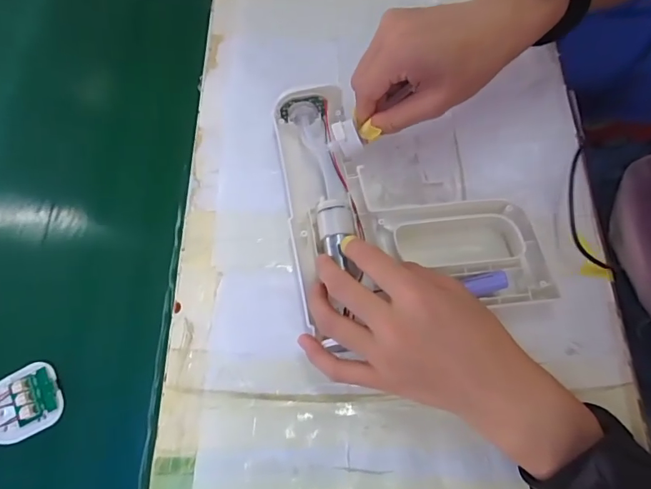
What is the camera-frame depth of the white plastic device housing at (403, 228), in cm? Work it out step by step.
Edge pixels: (293, 263), (534, 229)
Real span across the line of sight ≈ 19.3 cm
Apparent span = √((534 − 293)² + (263 − 229)²) = 243 px
Focal length ≈ 450 px
Depth = focal length × real span / apparent span = 450 × 19.3 / 243 = 35.7 cm
